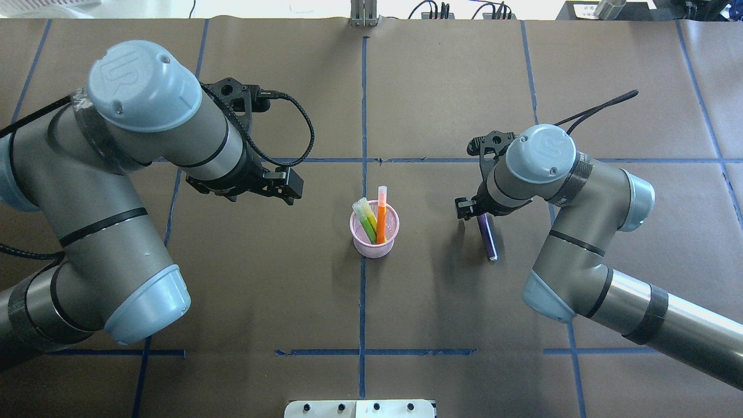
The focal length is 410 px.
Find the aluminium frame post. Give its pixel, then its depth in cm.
(363, 13), 99.2 cm
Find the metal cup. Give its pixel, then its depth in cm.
(606, 10), 107.6 cm
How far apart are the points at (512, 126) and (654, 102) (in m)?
0.348
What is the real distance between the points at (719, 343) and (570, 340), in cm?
30.3
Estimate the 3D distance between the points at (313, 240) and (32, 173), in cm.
52.6
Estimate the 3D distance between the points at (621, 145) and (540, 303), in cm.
57.3
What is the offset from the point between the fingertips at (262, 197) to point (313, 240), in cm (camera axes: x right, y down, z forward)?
4.9, 8.2, 19.8
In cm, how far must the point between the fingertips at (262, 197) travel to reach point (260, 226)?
22.5
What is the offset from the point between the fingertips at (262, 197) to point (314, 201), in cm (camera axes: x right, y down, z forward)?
4.8, 0.3, 22.5
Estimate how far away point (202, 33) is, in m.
1.018
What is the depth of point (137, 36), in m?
1.020
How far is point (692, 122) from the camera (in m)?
0.939
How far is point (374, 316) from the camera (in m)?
0.782
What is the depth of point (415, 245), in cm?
82.7
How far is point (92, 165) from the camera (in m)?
0.352
